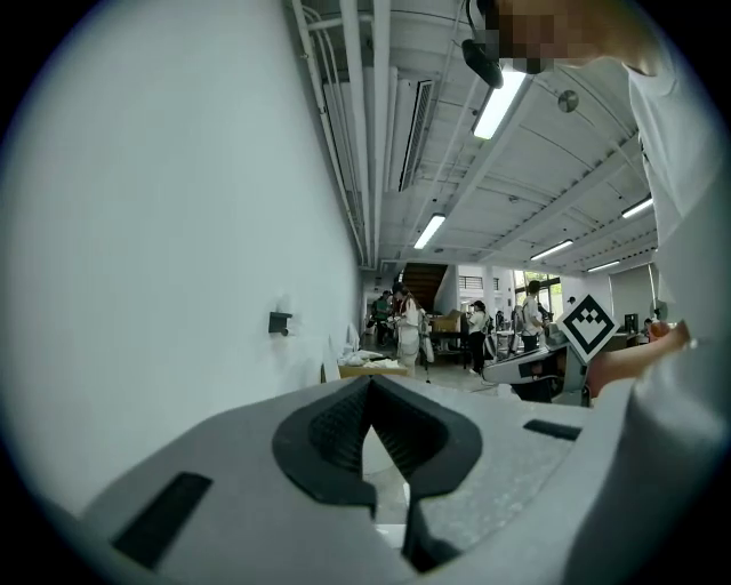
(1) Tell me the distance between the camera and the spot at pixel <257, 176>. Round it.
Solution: 2 ft
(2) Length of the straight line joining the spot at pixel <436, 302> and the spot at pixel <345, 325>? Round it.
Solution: 10 ft
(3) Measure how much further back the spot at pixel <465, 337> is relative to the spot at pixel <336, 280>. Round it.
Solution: 5 ft
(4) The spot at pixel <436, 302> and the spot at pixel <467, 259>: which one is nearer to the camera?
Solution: the spot at pixel <467, 259>
